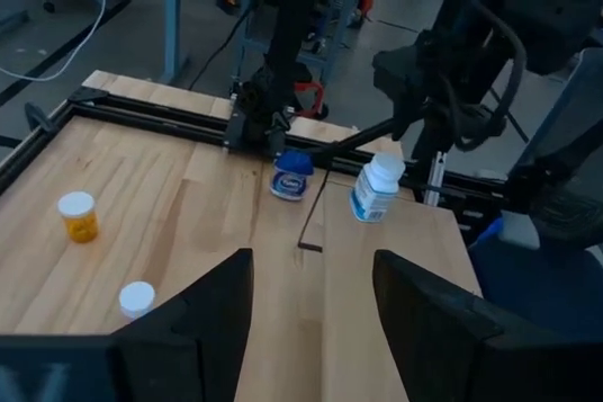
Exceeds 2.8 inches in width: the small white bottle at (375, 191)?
No.
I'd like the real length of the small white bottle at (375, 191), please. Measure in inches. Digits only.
3.7
